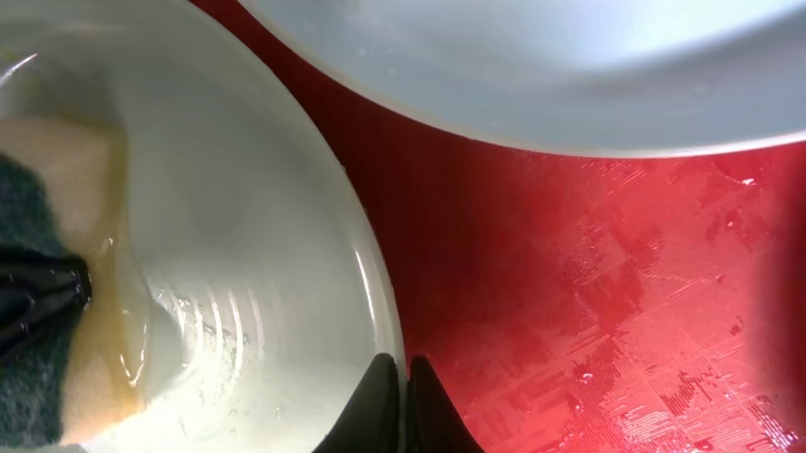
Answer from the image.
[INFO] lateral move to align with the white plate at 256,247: Left by 4 cm.
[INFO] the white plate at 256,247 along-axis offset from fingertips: 3 cm.
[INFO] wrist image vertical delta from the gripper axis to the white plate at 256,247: Up by 2 cm.
